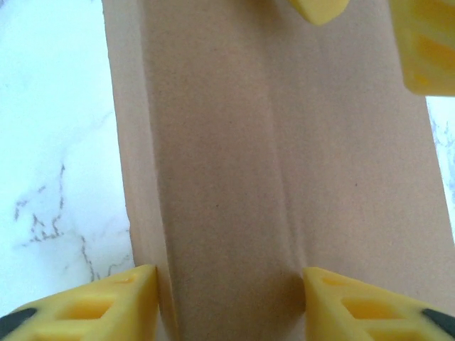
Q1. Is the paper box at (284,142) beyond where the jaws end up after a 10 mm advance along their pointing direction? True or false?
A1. True.

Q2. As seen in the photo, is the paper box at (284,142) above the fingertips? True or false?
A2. True.

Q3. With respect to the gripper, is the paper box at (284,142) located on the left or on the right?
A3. right

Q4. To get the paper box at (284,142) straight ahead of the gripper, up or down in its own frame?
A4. Up.

